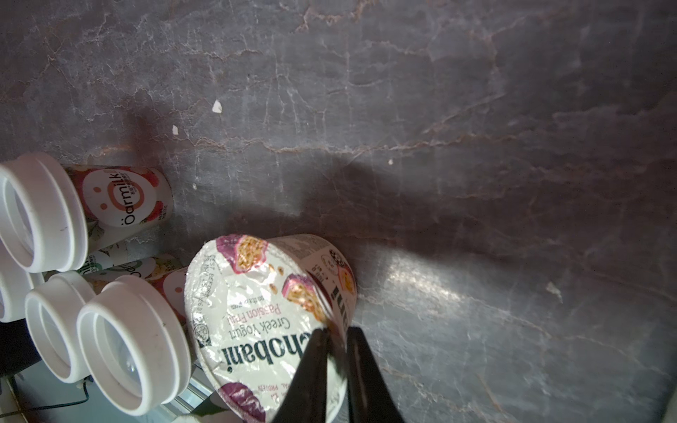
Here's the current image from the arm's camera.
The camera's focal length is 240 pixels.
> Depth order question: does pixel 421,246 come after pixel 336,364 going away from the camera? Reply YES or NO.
YES.
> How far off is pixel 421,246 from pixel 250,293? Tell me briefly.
Looks like 4in.
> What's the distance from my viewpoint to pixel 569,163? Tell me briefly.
Roughly 4in from the viewpoint.
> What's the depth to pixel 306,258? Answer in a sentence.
It's about 4in away.
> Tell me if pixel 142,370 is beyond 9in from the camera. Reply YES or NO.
NO.
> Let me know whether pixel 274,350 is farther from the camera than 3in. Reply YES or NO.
YES.
